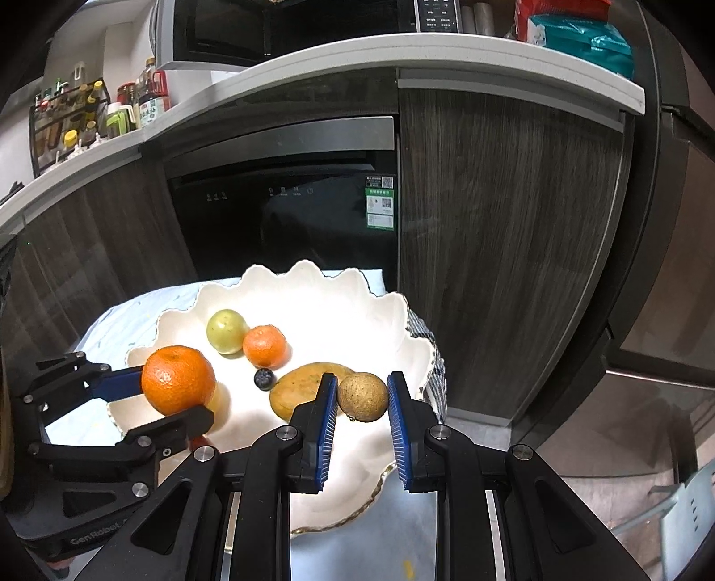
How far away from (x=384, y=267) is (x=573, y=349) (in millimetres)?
382

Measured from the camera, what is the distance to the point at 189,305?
0.37 m

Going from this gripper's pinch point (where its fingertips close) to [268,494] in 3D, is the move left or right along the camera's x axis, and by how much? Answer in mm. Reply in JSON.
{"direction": "left", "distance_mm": 23}

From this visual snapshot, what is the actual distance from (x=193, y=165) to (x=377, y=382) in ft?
2.04

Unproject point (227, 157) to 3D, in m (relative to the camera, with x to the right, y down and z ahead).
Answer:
(-0.256, -0.288, 0.425)

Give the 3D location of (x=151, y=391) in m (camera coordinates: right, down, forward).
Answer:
(-0.113, 0.045, 0.111)

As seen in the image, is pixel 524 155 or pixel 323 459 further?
pixel 524 155

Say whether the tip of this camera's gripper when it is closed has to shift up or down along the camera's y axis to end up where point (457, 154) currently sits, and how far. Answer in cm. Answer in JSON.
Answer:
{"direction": "up", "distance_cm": 23.7}

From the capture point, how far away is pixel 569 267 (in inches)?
12.79

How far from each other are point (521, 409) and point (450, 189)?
526 mm

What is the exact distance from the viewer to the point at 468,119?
269mm

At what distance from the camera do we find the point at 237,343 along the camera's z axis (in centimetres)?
26.5

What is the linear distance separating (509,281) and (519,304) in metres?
0.05

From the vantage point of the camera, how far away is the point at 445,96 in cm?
25.9

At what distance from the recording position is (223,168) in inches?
17.63

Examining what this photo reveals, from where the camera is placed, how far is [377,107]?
299mm

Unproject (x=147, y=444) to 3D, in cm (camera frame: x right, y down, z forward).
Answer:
(-9.3, 5.9, 8.1)

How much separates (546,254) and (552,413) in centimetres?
30.8

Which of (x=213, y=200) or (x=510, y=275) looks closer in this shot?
(x=510, y=275)

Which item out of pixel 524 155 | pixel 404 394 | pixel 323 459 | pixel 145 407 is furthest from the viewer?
pixel 524 155

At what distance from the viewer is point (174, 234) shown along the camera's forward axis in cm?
62.4

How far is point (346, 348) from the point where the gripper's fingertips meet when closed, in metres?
0.14

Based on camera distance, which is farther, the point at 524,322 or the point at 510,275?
the point at 524,322

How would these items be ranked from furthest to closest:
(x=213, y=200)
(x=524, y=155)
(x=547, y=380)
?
(x=213, y=200) > (x=547, y=380) > (x=524, y=155)

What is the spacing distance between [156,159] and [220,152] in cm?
27.2

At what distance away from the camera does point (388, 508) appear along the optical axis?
6.22 inches

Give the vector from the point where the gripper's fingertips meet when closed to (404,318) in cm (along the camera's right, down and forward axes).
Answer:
(3.5, -2.7, 9.8)
